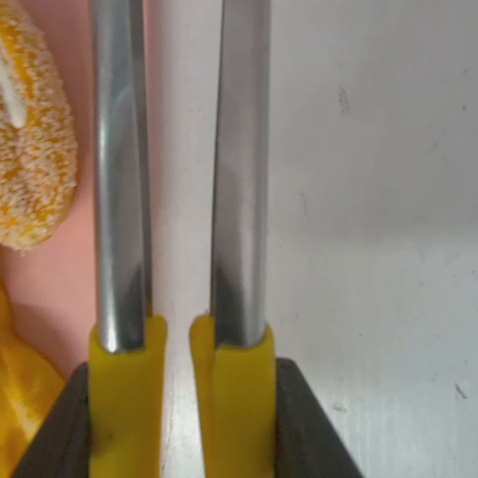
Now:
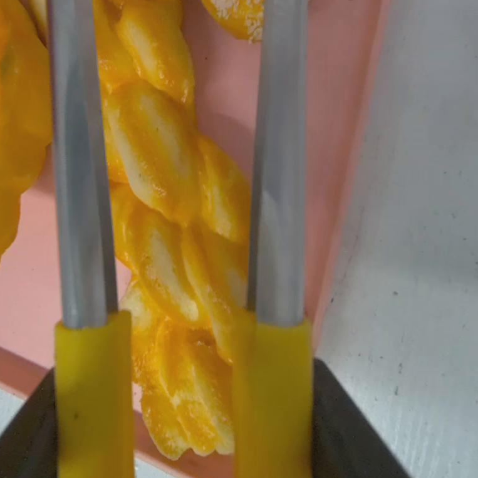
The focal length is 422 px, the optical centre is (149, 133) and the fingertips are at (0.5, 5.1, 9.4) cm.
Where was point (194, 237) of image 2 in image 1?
[9, 453]
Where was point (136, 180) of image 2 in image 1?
out of view
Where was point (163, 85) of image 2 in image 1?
out of view
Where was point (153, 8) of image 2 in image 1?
out of view
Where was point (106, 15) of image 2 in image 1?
out of view
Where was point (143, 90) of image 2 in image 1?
out of view
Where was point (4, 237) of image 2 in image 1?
out of view
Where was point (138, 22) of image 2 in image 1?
out of view
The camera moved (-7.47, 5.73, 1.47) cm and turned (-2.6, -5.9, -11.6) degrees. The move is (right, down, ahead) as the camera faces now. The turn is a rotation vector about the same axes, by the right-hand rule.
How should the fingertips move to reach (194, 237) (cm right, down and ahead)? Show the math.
Match in image 1: (9, 453)
Lens distortion: small
With the camera's turn undone = (9, 453) rotated by (2.6, 5.9, 11.6) degrees = (4, 386)
Disparity in x = 4 − 194 = -190 px
Pixels from centre = 4 − 149 = -145 px
Depth = (focal length × move right − pixels from centre × move ahead) / disparity = (422 × (-7.47) − (-145) × 1.47) / (-190) = (-3152.34 − (-213.15)) / (-190) = -2939.19 / (-190) = 15.5 cm
Right of the camera ≈ 1.6 cm
Down from the camera ≈ 3.6 cm
Offset = (right, down, depth) − fingertips = (1.6, 3.6, 15.5) − (0.5, 5.1, 9.4) = (1.1, -1.5, 6.1) cm
Between the fingers? no
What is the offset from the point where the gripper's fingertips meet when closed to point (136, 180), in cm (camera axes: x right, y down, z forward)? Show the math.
Match in image 1: out of view, so can't triangulate
Depth ≈ 15.4 cm
Right of the camera = (x − centre x) × depth / focal length = (136 − 149) × 15.4 / 422 = -0.5 cm
Down from the camera = (y − centre y) × depth / focal length = (180 − 133) × 15.4 / 422 = 1.7 cm
Offset = (right, down, depth) − fingertips = (-0.5, 1.7, 15.4) − (0.5, 5.1, 9.4) = (-1.0, -3.4, 6.0) cm
Between the fingers? no
